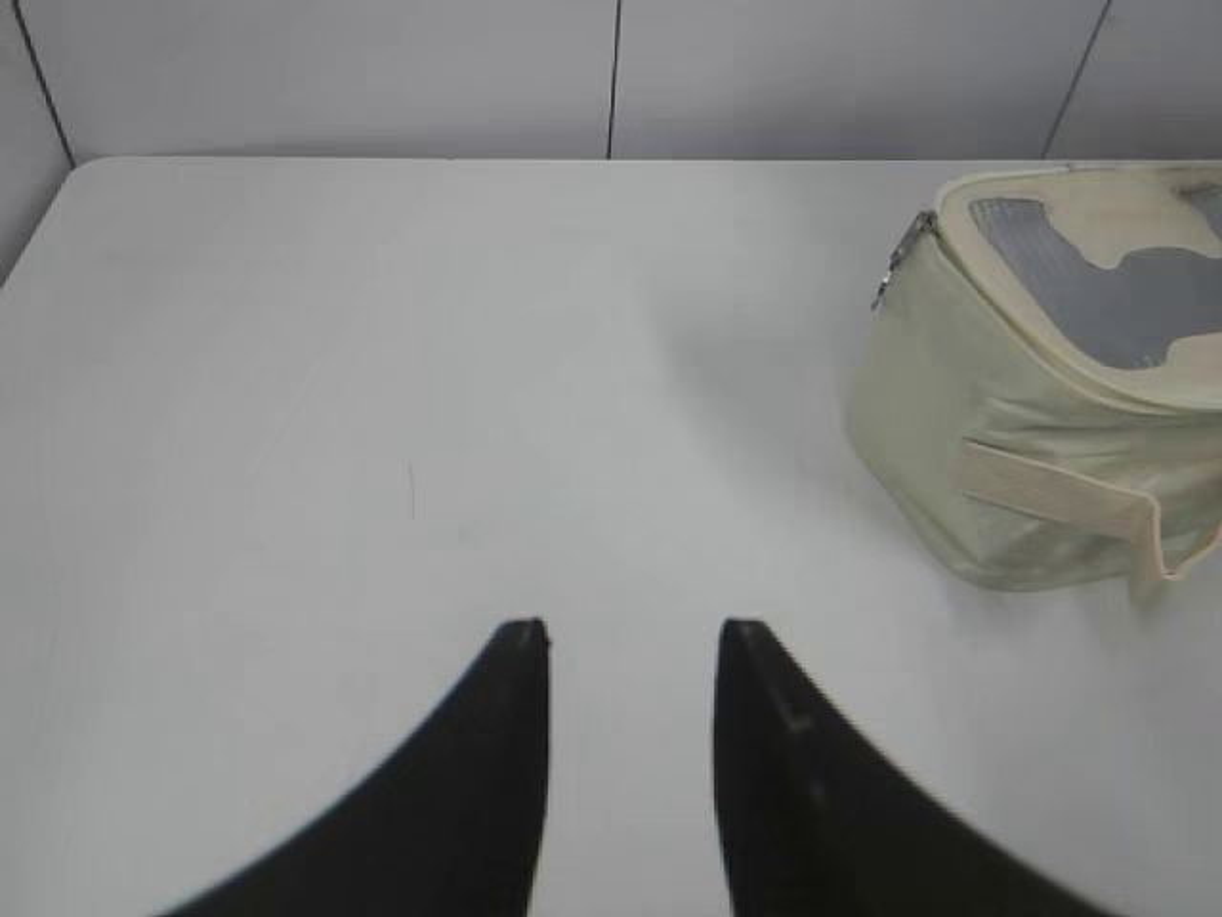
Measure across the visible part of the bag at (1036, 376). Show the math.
True size: about 19.1 cm
Edge pixels: (1036, 170), (1036, 591)
Size in the image = 591 - 170 = 421 px
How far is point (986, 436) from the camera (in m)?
0.39
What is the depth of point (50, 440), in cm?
46.0
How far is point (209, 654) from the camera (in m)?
0.38
